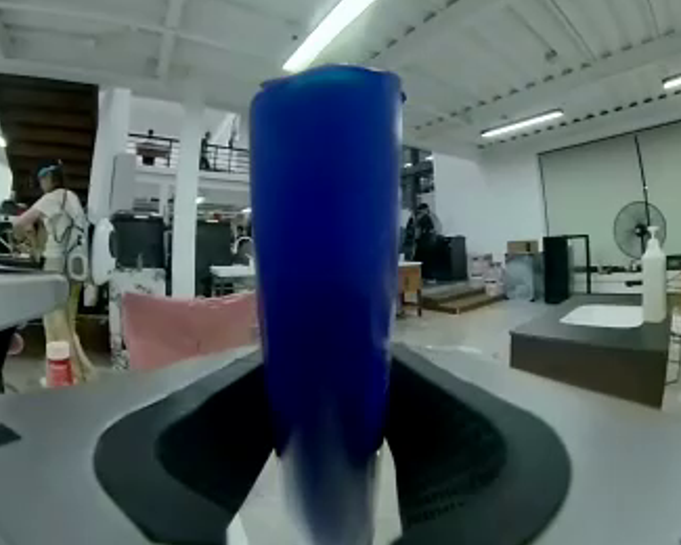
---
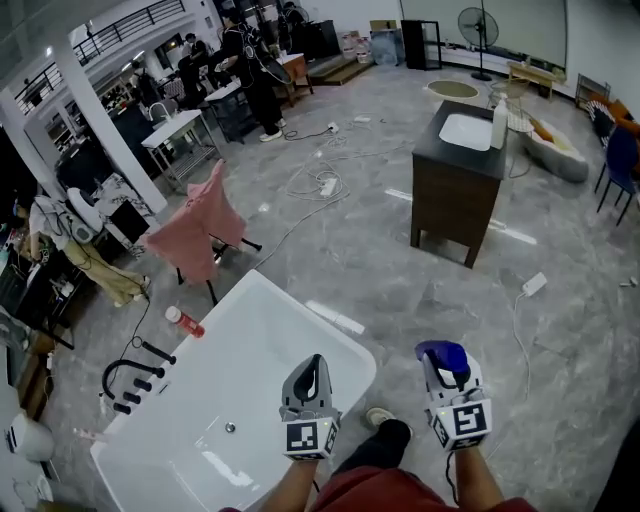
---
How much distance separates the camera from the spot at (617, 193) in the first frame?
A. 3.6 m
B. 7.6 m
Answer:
A. 3.6 m
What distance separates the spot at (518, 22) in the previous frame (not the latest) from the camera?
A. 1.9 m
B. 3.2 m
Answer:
A. 1.9 m
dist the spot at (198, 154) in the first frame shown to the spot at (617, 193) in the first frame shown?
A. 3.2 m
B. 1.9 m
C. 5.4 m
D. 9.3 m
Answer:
C. 5.4 m
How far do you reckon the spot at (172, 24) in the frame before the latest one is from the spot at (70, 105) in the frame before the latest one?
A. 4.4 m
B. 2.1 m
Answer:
B. 2.1 m
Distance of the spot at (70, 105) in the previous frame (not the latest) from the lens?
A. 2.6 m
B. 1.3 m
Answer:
A. 2.6 m
